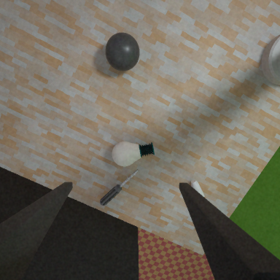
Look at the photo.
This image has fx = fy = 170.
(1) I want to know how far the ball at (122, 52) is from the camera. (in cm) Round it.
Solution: Around 25 cm.
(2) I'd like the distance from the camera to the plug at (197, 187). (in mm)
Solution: Around 344 mm.
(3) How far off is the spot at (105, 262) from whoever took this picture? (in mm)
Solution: Around 648 mm.
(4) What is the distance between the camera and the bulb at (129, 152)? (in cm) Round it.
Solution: Around 30 cm.
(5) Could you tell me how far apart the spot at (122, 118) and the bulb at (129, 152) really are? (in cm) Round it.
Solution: Around 7 cm.
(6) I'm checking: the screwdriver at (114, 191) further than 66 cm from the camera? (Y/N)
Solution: N.
